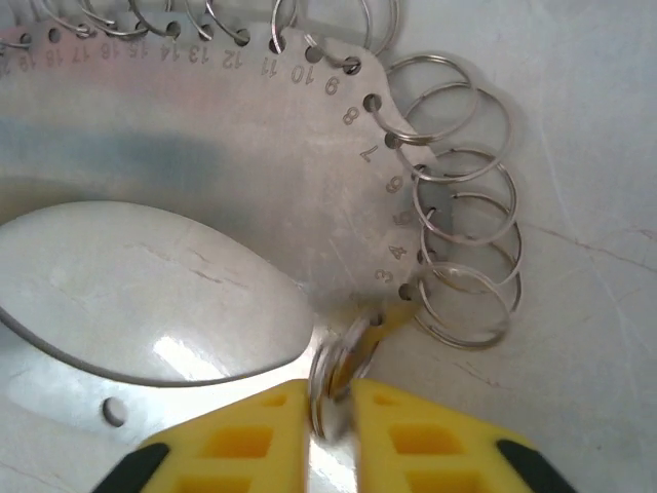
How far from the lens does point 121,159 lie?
114 millimetres

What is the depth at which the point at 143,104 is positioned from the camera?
0.110 meters

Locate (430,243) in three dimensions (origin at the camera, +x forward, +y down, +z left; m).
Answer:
(0.093, -0.001, -0.025)

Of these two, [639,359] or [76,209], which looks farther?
[76,209]

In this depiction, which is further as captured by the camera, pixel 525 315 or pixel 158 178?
pixel 158 178

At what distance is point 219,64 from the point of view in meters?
0.104

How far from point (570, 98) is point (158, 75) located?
0.101 m

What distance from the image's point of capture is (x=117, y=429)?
4.69 inches

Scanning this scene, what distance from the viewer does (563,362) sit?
0.089 metres

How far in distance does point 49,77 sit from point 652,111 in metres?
0.152

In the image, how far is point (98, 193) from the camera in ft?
0.386

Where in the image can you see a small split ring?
(331, 378)

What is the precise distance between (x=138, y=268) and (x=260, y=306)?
1.51 inches

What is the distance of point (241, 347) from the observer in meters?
0.108

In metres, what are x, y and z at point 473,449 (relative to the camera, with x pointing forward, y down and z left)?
(0.061, 0.031, -0.023)

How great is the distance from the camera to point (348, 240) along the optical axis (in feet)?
0.320

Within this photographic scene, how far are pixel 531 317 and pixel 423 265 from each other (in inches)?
1.04
